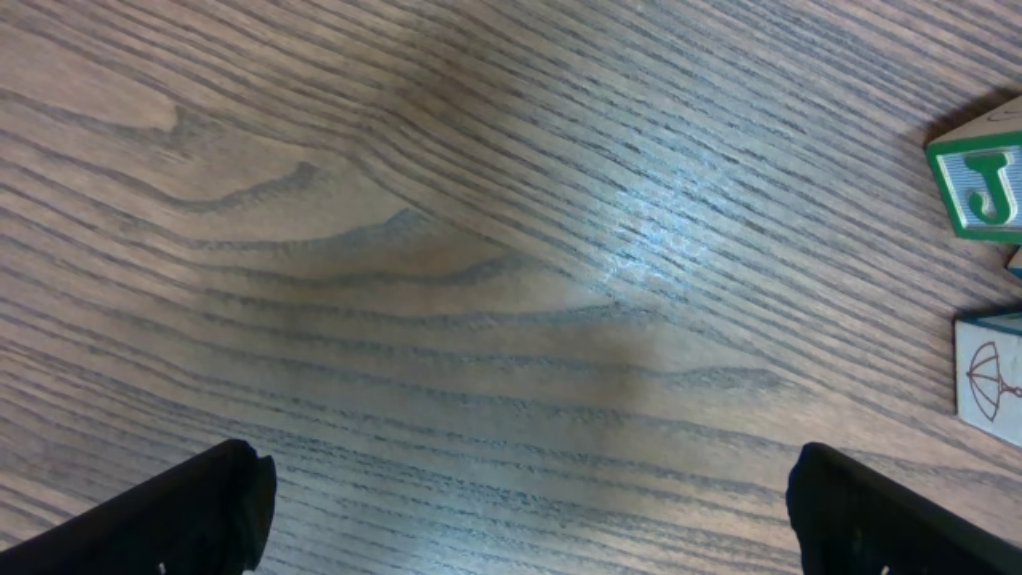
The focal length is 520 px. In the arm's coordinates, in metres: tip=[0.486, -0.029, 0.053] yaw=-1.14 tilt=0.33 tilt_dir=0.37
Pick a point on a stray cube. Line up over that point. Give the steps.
Stray cube: pixel (974, 154)
Going straight down, the gripper lands at: (505, 379)
Error right in the image ≈ 0.114 m
Error up in the image ≈ 0.063 m
Image right, in the arm's axes = (cos(yaw), sin(yaw)) = (cos(-1.14), sin(-1.14)) = (0.418, -0.909)
Image up, in the arm's axes = (-sin(yaw), cos(yaw)) = (0.909, 0.418)
Move = error right × image right + error up × image up = 0.114 × (0.418, -0.909) + 0.063 × (0.909, 0.418) = (0.105, -0.077) m
Target = tip + move = (0.486, -0.029) + (0.105, -0.077) = (0.591, -0.106) m
Distance to move = √(0.105² + (-0.077)²) = 0.130 m
Lined up before the move (within 0.02 m)? 0.130 ≥ 0.02, so no
